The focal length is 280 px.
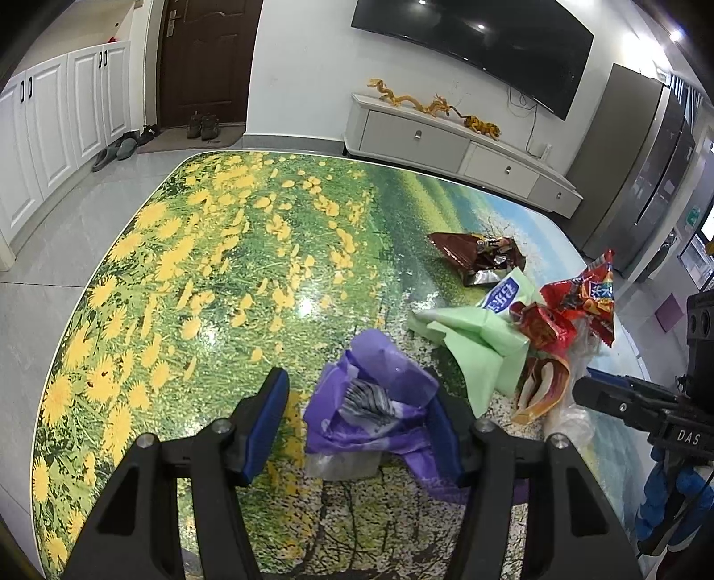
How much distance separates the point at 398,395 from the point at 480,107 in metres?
1.898

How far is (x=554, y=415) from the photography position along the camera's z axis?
0.412 ft

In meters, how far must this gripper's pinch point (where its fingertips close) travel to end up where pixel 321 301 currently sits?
0.054

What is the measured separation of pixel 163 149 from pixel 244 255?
74.89 inches

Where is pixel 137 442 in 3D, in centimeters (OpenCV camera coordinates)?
(-6.7, 4.4, 5.6)

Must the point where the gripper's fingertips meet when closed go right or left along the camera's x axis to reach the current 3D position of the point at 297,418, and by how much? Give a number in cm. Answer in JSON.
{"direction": "left", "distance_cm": 2.6}

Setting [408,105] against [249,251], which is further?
[408,105]

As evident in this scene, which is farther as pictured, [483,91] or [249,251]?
[483,91]

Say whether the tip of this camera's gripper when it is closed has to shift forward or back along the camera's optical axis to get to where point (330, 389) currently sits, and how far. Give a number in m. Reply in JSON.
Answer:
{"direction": "back", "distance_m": 0.032}

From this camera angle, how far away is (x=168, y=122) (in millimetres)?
1532

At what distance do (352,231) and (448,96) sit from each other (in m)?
1.650

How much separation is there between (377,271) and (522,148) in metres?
2.080

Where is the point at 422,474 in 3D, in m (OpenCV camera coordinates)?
(0.027, 0.069, 0.090)

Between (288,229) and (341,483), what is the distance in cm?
17.7

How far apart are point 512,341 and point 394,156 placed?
1411mm

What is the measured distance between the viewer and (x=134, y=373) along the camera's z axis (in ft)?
0.358

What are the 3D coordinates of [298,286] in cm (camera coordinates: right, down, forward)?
(-3.5, -0.9, 17.1)

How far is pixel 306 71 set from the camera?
1.102 metres

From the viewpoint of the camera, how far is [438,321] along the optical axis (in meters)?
0.146

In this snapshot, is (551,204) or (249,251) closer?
(249,251)

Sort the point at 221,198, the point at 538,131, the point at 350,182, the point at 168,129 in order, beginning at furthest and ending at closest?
the point at 168,129 → the point at 538,131 → the point at 350,182 → the point at 221,198

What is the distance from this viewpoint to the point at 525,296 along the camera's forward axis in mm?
146

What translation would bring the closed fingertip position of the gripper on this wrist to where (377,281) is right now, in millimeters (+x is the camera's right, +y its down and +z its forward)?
(17, -48, 58)

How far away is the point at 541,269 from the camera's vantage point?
25.9 centimetres

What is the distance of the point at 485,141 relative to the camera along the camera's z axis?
122.0 centimetres

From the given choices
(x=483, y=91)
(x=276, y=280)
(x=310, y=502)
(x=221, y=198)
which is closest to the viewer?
(x=310, y=502)

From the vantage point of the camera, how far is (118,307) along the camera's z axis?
0.424 ft
